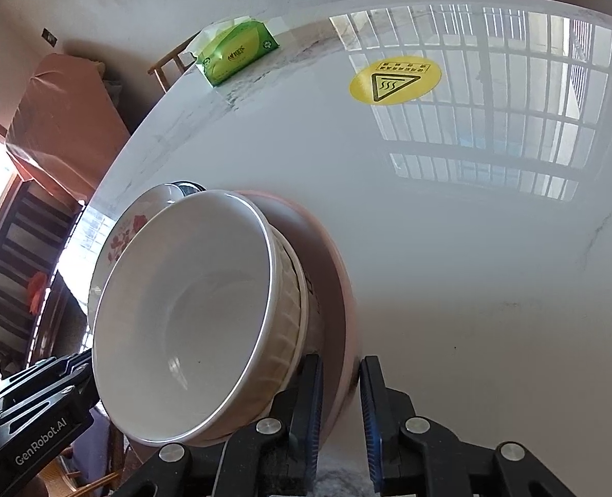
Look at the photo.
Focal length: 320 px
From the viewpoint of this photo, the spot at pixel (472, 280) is 163 mm away.
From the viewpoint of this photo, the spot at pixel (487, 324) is 148 mm away.
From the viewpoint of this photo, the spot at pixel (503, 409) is 122 mm away.
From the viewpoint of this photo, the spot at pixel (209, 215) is 147 mm away.
